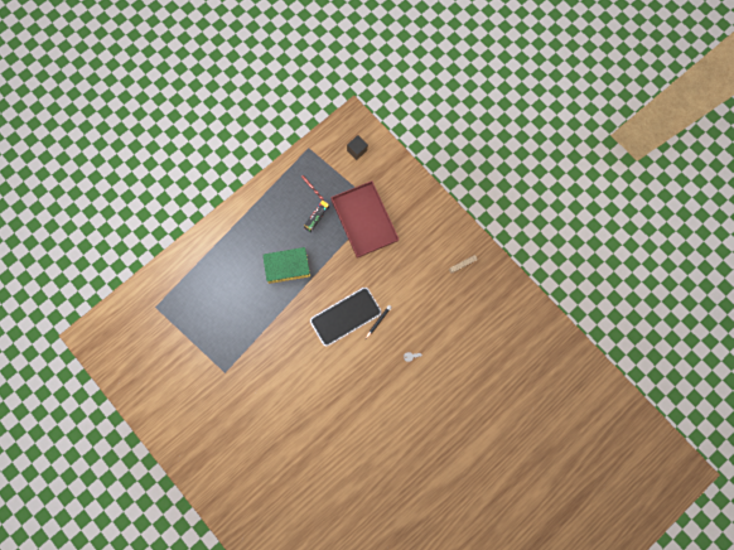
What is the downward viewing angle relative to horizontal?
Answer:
approximately 78 deg
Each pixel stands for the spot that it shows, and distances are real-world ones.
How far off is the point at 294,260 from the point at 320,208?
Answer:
approximately 5 in
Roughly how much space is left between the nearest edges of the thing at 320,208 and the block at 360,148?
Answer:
approximately 5 in
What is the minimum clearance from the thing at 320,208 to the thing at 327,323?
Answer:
approximately 7 in
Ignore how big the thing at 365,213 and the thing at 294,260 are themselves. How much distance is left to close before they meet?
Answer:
approximately 4 in
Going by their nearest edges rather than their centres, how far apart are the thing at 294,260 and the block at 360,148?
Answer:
approximately 10 in
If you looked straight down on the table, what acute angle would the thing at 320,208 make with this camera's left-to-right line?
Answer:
approximately 56 deg
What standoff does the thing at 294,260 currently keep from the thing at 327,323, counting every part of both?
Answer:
approximately 3 in
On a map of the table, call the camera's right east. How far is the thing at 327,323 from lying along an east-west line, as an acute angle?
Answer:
approximately 31 deg
